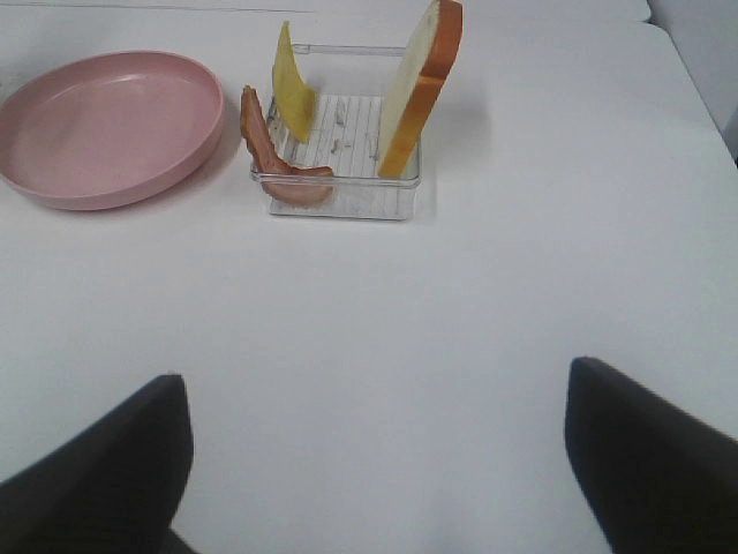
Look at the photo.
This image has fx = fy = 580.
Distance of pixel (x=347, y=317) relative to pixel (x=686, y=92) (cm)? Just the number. 42.4
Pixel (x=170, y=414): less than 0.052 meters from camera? No
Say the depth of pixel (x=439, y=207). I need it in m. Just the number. 0.485
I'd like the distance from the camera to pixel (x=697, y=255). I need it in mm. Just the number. 447
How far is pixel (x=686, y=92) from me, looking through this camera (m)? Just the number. 0.579
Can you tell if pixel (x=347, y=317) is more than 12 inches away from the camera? Yes
